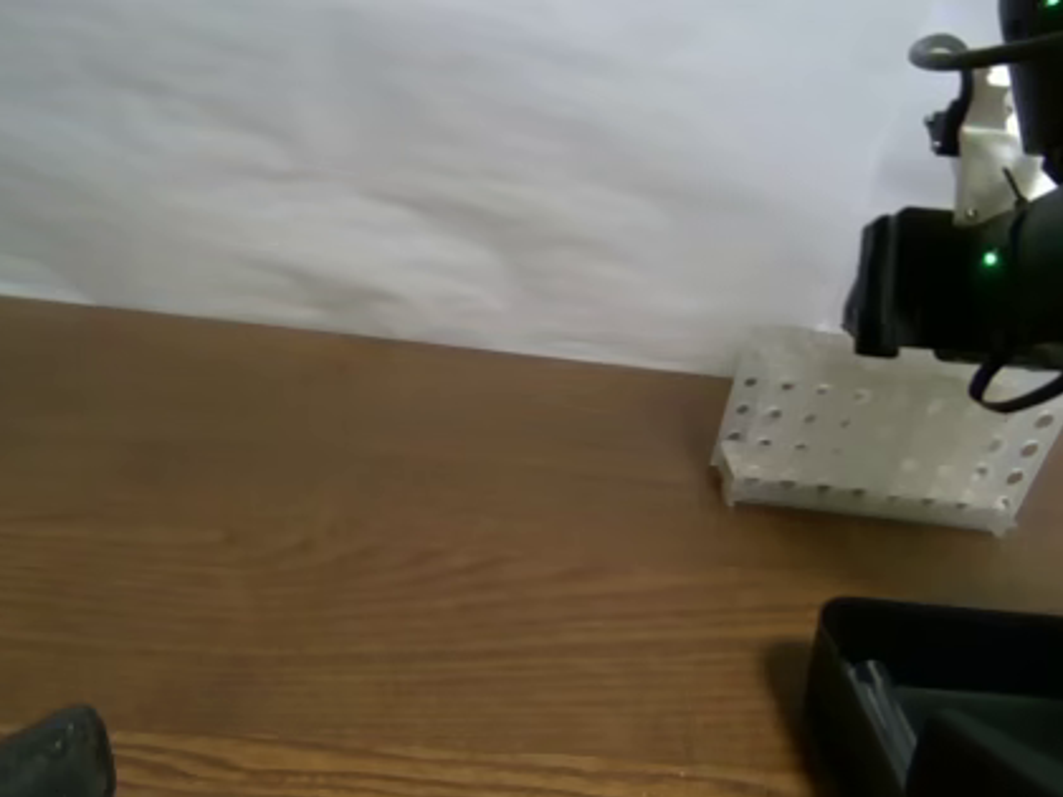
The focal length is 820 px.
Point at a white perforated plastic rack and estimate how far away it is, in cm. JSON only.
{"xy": [856, 433], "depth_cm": 46.4}
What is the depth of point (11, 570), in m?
0.357
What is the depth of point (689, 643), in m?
0.377
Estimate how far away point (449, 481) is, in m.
0.468
